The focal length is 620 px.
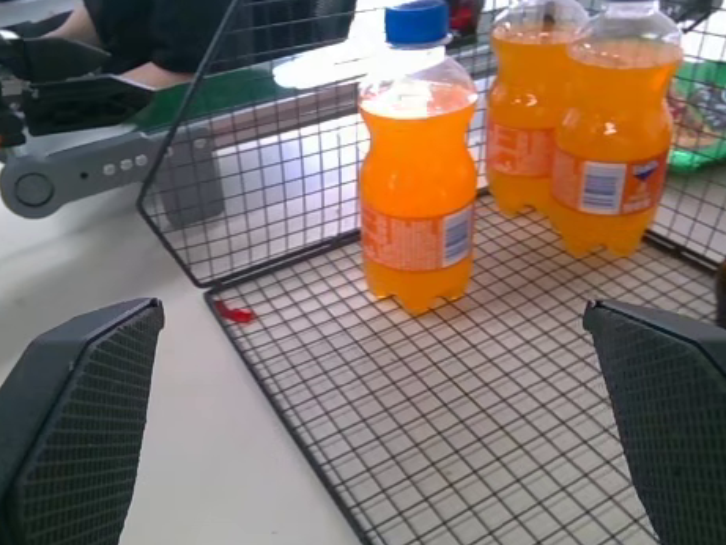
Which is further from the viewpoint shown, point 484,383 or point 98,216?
point 98,216

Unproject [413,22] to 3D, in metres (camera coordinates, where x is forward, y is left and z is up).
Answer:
(0.283, -0.022, 0.112)

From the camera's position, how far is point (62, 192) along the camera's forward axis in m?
0.384

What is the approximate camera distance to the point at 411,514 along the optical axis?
0.251 m

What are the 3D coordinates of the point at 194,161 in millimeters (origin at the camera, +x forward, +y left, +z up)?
(434, 119, 79)

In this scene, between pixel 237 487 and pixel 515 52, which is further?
pixel 515 52

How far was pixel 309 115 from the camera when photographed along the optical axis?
1.555 feet

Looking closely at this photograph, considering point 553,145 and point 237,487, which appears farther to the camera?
point 553,145

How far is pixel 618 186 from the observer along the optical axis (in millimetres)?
351

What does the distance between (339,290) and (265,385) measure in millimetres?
89

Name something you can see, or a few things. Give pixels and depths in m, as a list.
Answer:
- orange-drink bottles (531, 126): 0.385 m

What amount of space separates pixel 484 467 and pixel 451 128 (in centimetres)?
15.4

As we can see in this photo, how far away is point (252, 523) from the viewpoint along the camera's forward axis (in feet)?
0.819

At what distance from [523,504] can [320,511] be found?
0.082 metres

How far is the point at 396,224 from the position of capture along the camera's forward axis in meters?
0.316

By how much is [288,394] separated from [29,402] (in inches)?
9.79

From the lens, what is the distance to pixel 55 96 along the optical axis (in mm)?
344

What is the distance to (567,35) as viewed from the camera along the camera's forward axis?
0.366m
